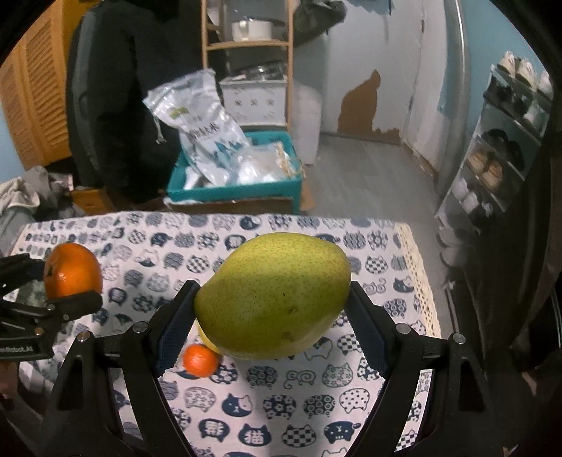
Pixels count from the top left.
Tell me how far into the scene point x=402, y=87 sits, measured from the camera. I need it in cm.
113 cm

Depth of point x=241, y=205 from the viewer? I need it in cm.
55 cm

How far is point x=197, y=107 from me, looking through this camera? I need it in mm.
526 mm

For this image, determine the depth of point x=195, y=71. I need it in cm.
54 cm

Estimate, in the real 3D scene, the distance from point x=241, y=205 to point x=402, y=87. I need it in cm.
154 cm

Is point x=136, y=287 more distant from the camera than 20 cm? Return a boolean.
True

